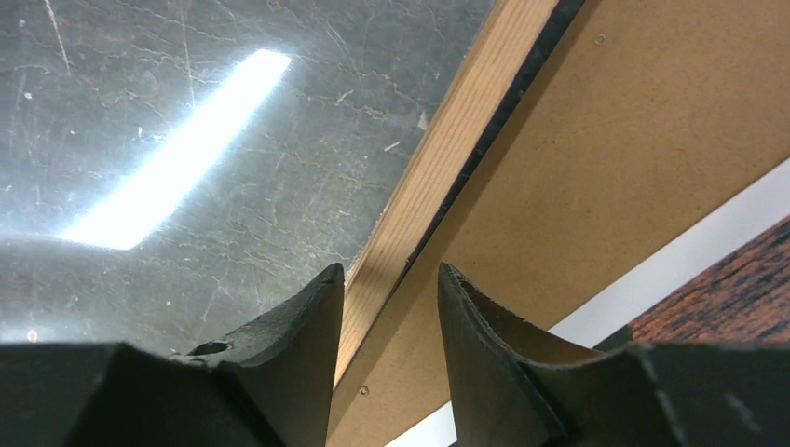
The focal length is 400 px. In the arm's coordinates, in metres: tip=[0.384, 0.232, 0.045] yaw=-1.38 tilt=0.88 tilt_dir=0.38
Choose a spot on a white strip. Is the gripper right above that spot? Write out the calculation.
White strip: pixel (753, 211)
Spot straight below the gripper: (393, 269)
Offset right in the image: about 0.129 m
Offset up in the image: about 0.022 m
Image right, in the arm's axes = (cos(yaw), sin(yaw)) = (cos(-1.38), sin(-1.38)) = (0.190, -0.982)
Image up, in the arm's axes = (-sin(yaw), cos(yaw)) = (0.982, 0.190)
Move = offset right * image right + offset up * image up = 0.129 * (0.190, -0.982) + 0.022 * (0.982, 0.190) = (0.046, -0.122) m
New position = tip + move = (0.384, 0.232) + (0.046, -0.122) = (0.430, 0.110) m
Distance to move = sqrt(0.046^2 + (-0.122)^2) = 0.130 m
Lined up (within 0.02 m)? 0.130 >= 0.02, so no
